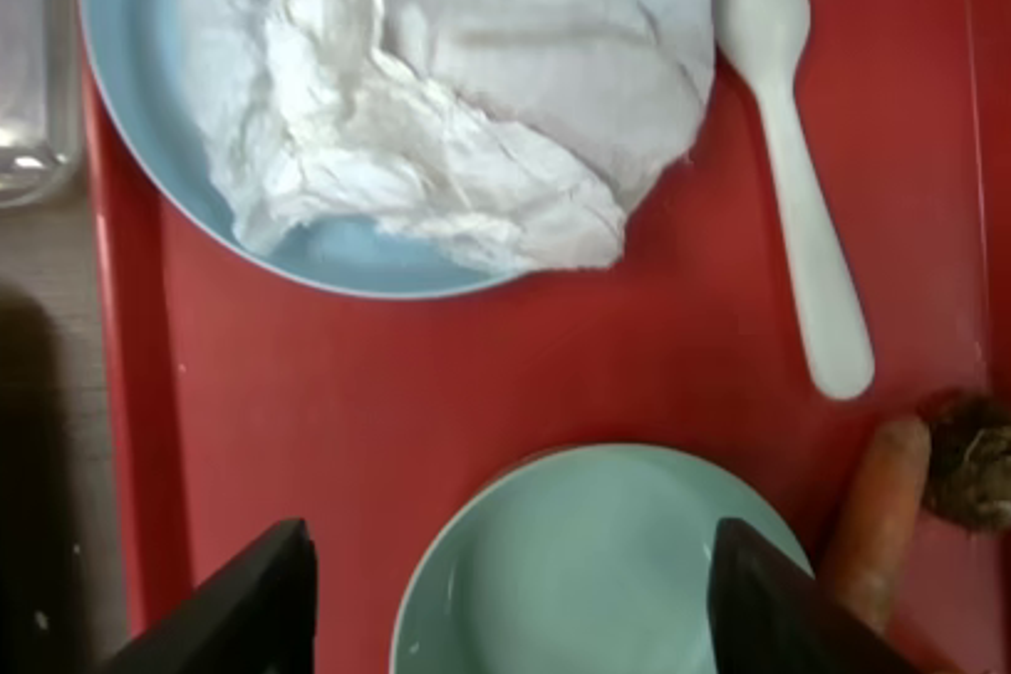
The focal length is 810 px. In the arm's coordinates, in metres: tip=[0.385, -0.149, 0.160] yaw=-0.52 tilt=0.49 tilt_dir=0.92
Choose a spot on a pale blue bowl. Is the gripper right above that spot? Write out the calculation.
Pale blue bowl: at (338, 256)
Where the gripper would land: (478, 395)
Gap right in the picture ≈ -0.041 m
Gap up in the picture ≈ 0.042 m
Picture right, in the arm's axes = (cos(yaw), sin(yaw)) = (cos(-0.52), sin(-0.52)) = (0.868, -0.497)
Picture up, in the arm's axes = (-sin(yaw), cos(yaw)) = (0.497, 0.868)
Move = gap right × picture right + gap up × picture up = -0.041 × (0.868, -0.497) + 0.042 × (0.497, 0.868) = (-0.015, 0.057) m
Goal = tip + move = (0.385, -0.149) + (-0.015, 0.057) = (0.370, -0.092) m
Distance to move = √((-0.015)² + 0.057²) = 0.059 m
Lined up (within 0.02 m)? 0.059 ≥ 0.02, so no
